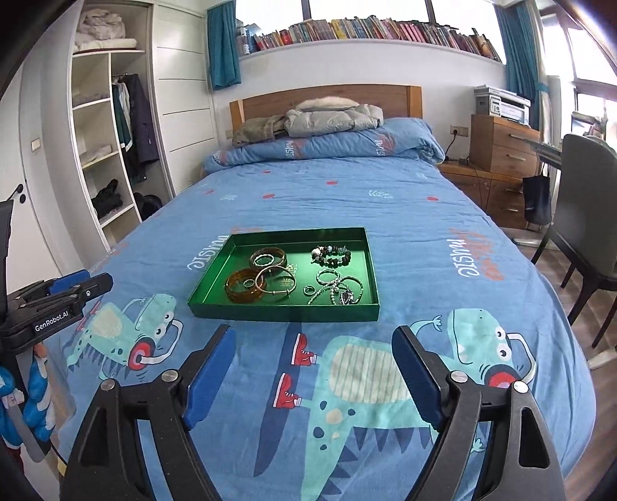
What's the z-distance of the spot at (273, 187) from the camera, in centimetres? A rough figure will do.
About 90 centimetres.
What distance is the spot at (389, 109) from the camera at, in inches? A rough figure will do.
It's about 58 inches away.
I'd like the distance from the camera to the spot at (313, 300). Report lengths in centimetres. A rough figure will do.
I'd estimate 37 centimetres.
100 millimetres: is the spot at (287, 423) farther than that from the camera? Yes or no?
Yes
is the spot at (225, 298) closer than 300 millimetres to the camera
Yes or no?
No
